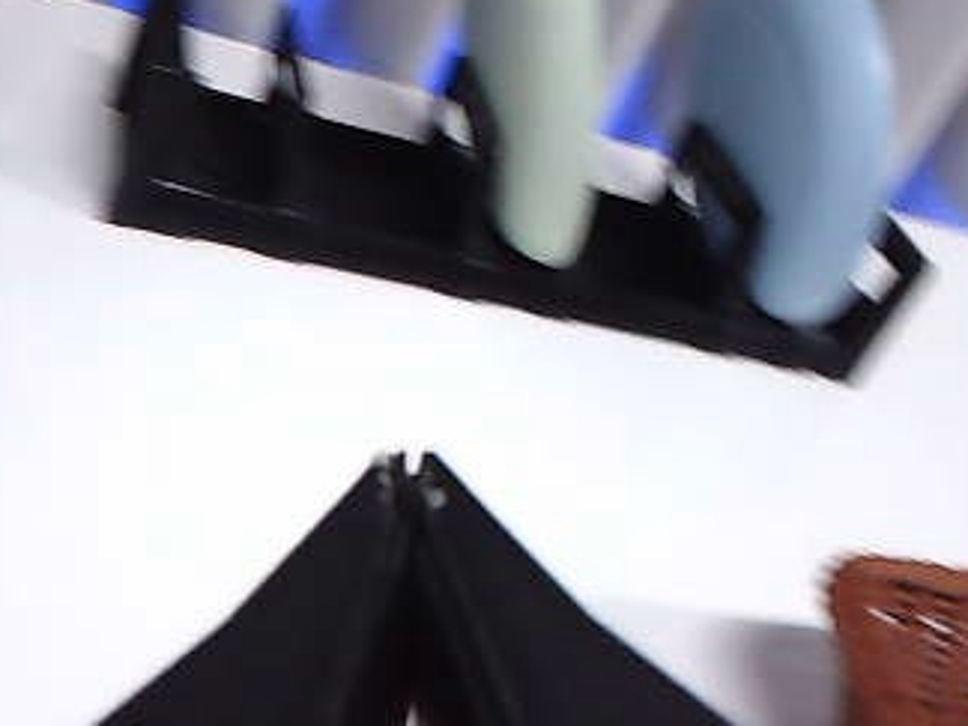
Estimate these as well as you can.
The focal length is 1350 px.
Straight-line distance, gripper fingertips to the basket seen at (x=960, y=658), in m? Leave out the unit.
=> 0.393
